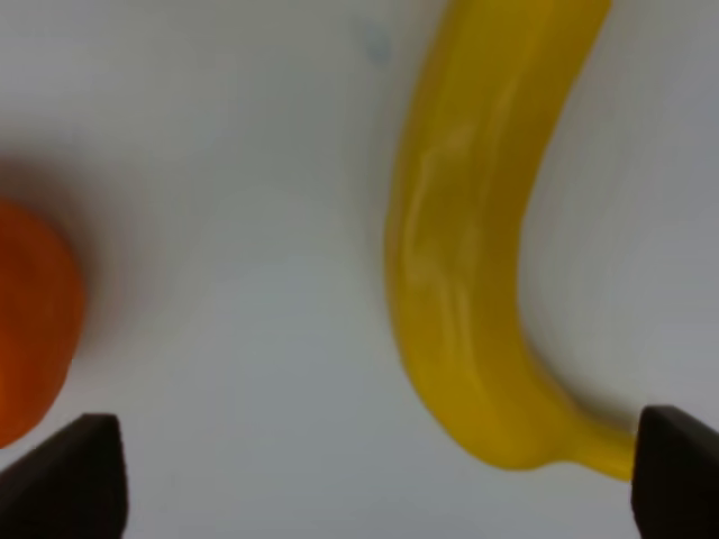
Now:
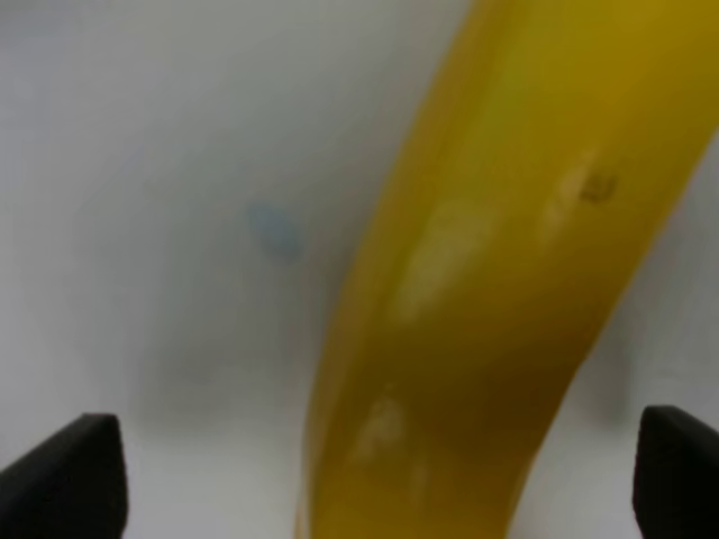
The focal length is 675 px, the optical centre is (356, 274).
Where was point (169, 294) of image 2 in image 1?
[283, 99]
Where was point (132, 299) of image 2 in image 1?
[259, 101]
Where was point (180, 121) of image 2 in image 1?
out of view
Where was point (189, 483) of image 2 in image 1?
[284, 244]
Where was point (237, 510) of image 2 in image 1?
[315, 267]
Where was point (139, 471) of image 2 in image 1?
[252, 234]
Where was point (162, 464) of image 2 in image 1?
[268, 229]
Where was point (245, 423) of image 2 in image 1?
[325, 198]
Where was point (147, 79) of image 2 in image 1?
out of view
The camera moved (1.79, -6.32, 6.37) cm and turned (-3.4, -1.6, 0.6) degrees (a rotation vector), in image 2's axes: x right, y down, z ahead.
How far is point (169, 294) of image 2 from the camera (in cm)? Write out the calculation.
Match in image 1: (283, 99)
Lens distortion: small
Corrected for the turn = (283, 99) rotated by (3.4, 1.6, -0.6) degrees = (299, 57)
Shift in y = 57 - 294 = -237 px
Pixels from centre = 57 - 274 = -217 px
Depth = (focal length · move down - pixels from centre · move ahead) / shift = (675 · (-6.32) - (-217) · 6.37) / (-237) = (-4266 - (-1382.29)) / (-237) = -2883.71 / (-237) = 12.2 cm
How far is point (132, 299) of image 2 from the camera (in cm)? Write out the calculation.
Match in image 1: (259, 101)
Lens distortion: small
Corrected for the turn = (259, 101) rotated by (3.4, 1.6, -0.6) degrees = (275, 59)
Shift in y = 59 - 299 = -240 px
Pixels from centre = 59 - 274 = -215 px
Depth = (focal length · move down - pixels from centre · move ahead) / shift = (675 · (-6.32) - (-215) · 6.37) / (-240) = (-4266 - (-1369.55)) / (-240) = -2896.45 / (-240) = 12.1 cm
